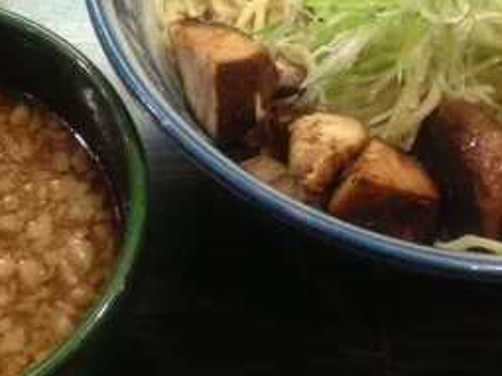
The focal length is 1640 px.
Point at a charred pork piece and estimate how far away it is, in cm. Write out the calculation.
Location: (471, 168)
Edge pixels: (445, 101), (497, 237)
Span in pixels = √((497 − 445)² + (237 − 101)²) = 146 px
True span ≈ 3.9 cm
Distance from the camera = focal length × true span / span in pixels = 1640 × 3.9 / 146 = 43.8 cm
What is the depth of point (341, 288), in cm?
46.4
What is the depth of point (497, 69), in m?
0.485
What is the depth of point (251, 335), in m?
0.453
